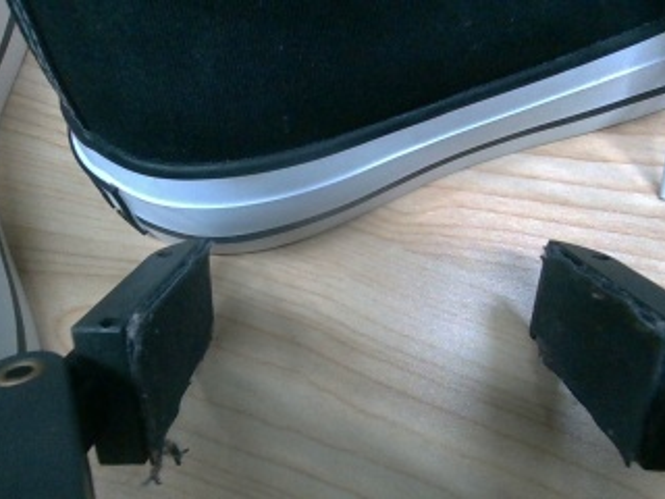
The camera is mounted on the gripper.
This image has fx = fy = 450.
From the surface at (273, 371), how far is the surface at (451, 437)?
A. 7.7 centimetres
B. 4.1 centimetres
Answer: B. 4.1 centimetres
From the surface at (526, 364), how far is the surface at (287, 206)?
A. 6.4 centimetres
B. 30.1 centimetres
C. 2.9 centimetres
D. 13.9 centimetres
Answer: A. 6.4 centimetres
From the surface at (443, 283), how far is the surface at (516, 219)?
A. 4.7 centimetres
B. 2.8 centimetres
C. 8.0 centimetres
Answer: B. 2.8 centimetres
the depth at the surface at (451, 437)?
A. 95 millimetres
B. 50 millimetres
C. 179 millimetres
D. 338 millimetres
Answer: A. 95 millimetres
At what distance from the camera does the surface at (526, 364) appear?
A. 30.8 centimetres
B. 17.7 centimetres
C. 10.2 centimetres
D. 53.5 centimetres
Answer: C. 10.2 centimetres
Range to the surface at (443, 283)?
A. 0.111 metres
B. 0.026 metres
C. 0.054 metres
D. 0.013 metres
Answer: A. 0.111 metres
